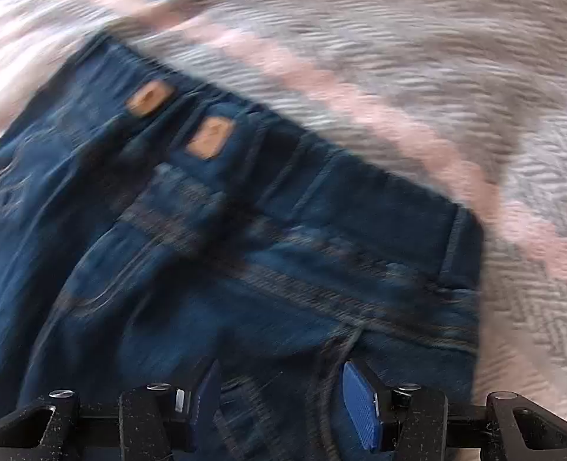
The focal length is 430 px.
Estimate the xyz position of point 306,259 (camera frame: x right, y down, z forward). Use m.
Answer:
(0.010, 0.013, 0.200)

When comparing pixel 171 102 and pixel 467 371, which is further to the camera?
pixel 171 102

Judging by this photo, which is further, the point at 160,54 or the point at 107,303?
the point at 160,54

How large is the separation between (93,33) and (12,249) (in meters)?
0.212

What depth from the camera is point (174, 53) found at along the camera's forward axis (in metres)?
0.319

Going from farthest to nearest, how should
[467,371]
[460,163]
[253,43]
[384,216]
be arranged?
[253,43] > [460,163] > [384,216] > [467,371]

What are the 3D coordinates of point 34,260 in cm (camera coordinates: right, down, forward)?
(-15.4, 1.7, 24.1)

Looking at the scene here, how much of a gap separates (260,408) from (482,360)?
11.2 cm

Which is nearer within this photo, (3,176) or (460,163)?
(460,163)

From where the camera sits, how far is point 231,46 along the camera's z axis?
30.5 cm

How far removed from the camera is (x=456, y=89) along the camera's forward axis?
0.808ft

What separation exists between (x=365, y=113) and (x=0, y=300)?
10.85 inches

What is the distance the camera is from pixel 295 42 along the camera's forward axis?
28.9cm

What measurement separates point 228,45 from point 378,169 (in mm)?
165

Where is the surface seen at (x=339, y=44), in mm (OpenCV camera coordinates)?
(38, -127, 277)

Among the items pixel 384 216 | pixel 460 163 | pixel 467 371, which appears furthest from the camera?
pixel 460 163

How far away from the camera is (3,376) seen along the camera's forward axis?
0.232 meters

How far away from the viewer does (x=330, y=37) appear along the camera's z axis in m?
0.282

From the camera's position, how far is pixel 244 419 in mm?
187

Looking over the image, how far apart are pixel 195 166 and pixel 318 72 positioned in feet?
0.348

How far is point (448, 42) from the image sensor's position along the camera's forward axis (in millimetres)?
255

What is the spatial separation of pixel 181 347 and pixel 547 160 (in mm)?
226

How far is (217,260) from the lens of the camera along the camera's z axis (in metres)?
0.216
